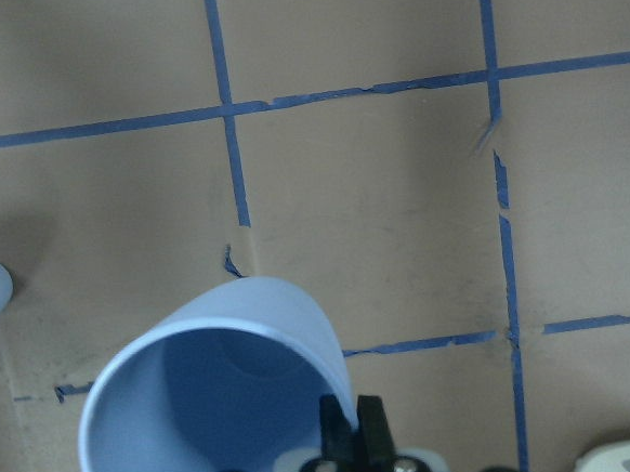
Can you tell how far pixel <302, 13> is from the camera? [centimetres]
About 43.2 cm.

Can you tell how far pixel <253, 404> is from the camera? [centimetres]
About 21.8 cm.

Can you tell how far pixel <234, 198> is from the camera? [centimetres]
About 45.5 cm.

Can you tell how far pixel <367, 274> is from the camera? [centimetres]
About 46.4 cm.

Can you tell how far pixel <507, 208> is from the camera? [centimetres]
About 45.6 cm.

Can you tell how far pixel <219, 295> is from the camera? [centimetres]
About 18.8 cm.

